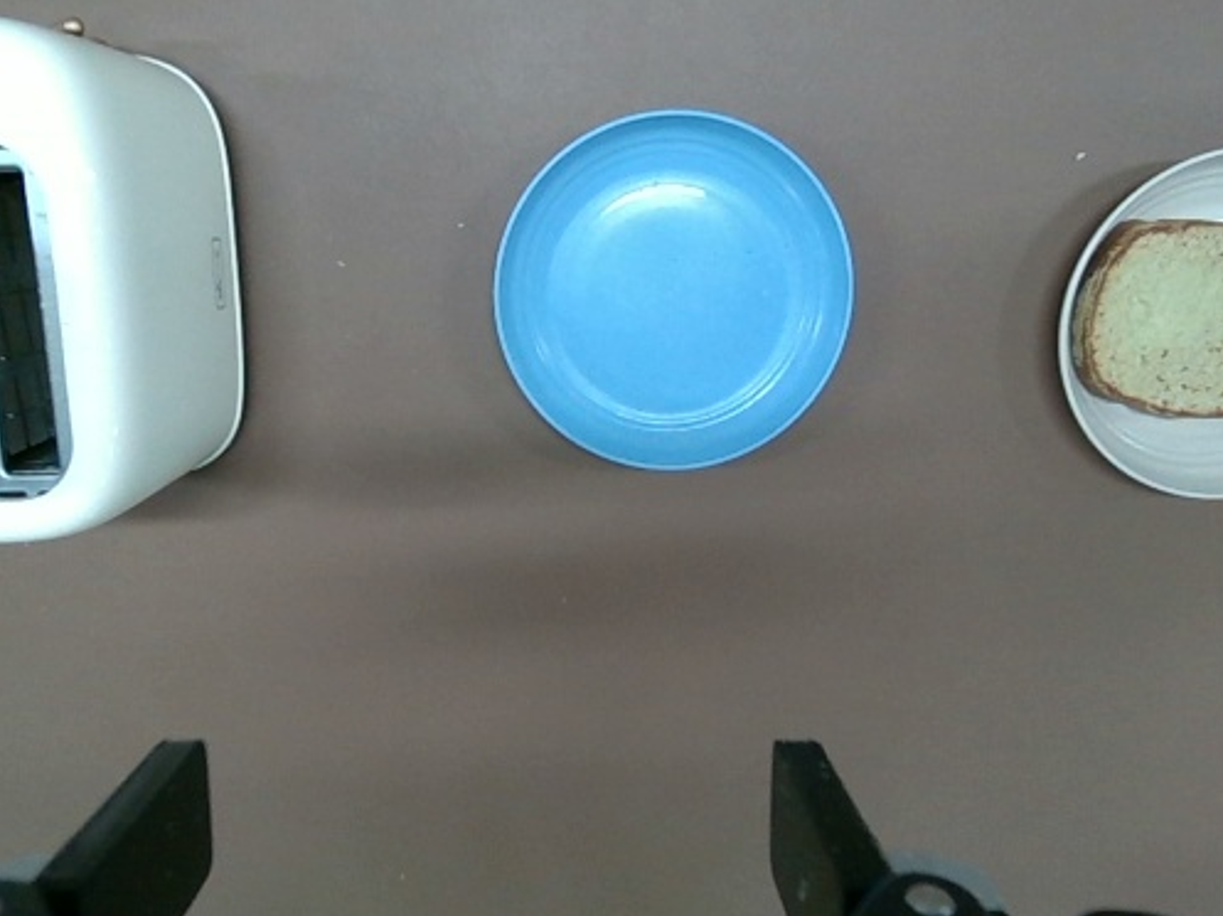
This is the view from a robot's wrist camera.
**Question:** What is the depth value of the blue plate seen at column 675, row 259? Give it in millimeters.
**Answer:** Roughly 543 millimeters.

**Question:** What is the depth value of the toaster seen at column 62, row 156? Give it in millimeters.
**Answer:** Roughly 385 millimeters.

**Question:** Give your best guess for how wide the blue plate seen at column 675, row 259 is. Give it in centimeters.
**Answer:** Best guess: 19.9 centimeters.

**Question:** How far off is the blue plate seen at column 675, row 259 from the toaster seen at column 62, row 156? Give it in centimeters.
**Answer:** Just about 31.2 centimeters.

